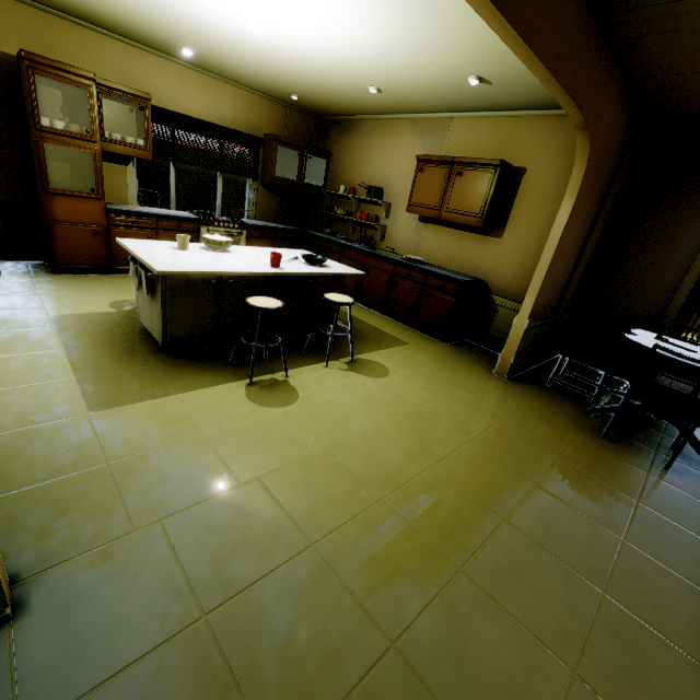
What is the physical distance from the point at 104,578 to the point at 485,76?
15.2ft

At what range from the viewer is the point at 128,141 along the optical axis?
4.47 metres

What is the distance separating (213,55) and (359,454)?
511 centimetres

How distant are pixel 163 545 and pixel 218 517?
0.79 feet

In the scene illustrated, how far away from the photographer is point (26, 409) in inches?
82.3

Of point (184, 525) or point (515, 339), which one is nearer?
point (184, 525)

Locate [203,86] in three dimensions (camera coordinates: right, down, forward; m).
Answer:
(-2.14, -3.85, 5.12)

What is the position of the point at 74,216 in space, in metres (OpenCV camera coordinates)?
(-3.32, -1.61, 4.22)

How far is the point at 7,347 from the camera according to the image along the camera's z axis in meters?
2.66

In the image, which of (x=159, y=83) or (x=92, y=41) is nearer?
(x=92, y=41)

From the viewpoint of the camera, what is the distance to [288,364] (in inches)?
128

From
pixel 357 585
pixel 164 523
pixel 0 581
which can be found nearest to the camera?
pixel 0 581

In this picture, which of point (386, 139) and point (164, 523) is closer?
point (164, 523)

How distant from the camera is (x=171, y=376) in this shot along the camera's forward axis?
8.87 ft

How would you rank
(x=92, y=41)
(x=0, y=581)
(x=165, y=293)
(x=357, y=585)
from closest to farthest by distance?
(x=0, y=581) → (x=357, y=585) → (x=165, y=293) → (x=92, y=41)

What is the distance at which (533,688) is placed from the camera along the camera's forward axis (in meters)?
1.27

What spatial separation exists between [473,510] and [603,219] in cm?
372

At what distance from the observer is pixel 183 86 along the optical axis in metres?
4.96

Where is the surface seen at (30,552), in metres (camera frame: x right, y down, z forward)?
(-1.26, 0.80, 1.37)

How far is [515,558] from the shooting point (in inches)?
69.6

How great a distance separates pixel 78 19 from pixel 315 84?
2768mm

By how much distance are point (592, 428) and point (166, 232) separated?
5.64m

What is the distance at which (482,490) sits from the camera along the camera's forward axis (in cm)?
218
